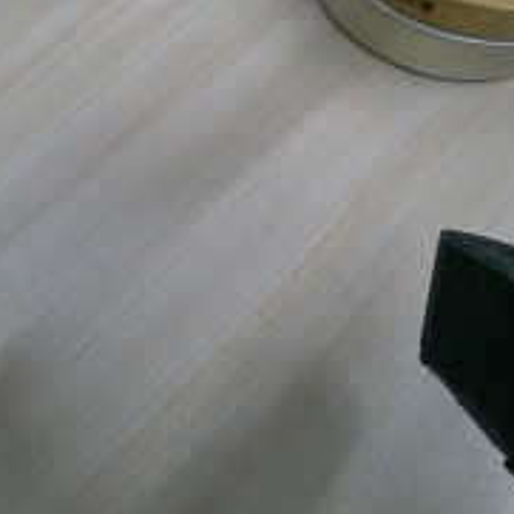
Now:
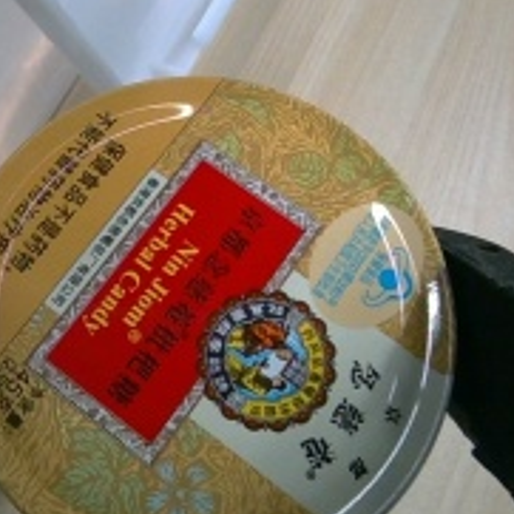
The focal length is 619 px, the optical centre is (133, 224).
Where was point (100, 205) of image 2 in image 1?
out of view
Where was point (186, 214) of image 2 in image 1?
out of view
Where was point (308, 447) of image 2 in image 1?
moved
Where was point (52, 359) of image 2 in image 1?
moved
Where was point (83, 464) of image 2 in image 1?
moved
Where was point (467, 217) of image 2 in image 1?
out of view
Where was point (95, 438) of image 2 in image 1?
moved
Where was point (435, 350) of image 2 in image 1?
moved
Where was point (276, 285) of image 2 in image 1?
moved
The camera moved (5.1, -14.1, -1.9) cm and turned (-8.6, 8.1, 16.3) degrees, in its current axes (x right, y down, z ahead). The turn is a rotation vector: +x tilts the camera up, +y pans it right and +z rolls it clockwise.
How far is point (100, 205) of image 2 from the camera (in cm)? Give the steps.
Match in image 1: out of view, so can't triangulate
Estimated depth ≈ 8.1 cm
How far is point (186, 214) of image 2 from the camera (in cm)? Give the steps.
Match in image 1: out of view, so can't triangulate
Estimated depth ≈ 8.0 cm
